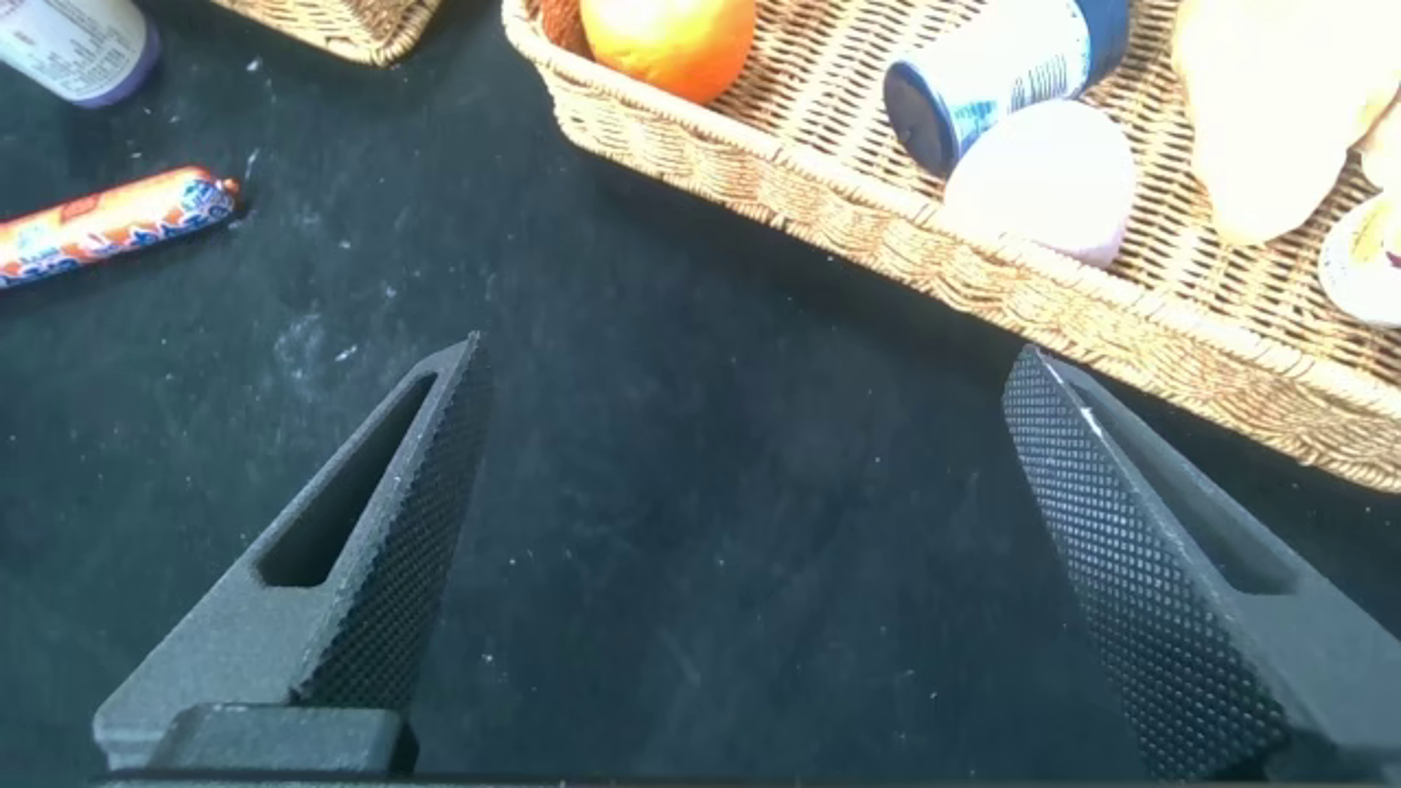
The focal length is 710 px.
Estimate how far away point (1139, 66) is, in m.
0.304
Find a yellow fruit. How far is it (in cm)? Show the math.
Position in the image: (679, 42)
Edge pixels: (594, 51), (747, 51)
Span in pixels = 747 − 594 = 153 px
True span ≈ 6.2 cm
Depth = focal length × true span / span in pixels = 710 × 6.2 / 153 = 28.8 cm
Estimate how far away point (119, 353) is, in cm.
35.6
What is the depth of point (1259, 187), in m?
0.249
